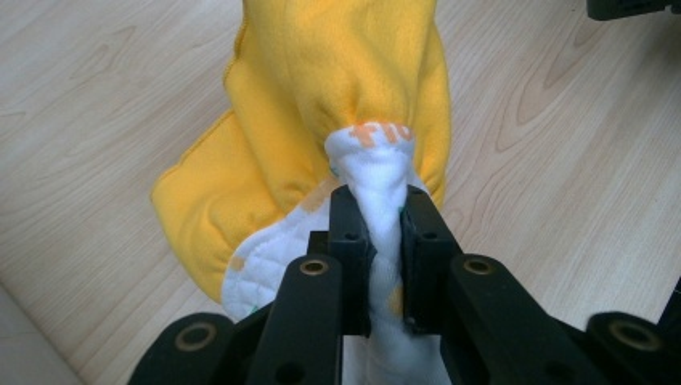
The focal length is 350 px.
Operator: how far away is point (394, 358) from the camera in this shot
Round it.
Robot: I'd estimate 8 cm.
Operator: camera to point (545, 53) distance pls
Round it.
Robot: Roughly 26 cm.
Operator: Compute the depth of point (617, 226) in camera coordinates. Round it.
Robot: 23 cm or so.
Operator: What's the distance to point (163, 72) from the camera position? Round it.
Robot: Roughly 25 cm from the viewpoint.
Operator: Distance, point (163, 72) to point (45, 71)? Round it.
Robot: About 9 cm, straight-line.
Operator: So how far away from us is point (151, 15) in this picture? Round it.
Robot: It's roughly 27 cm from the lens.
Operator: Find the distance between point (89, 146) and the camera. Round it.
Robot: About 24 cm.
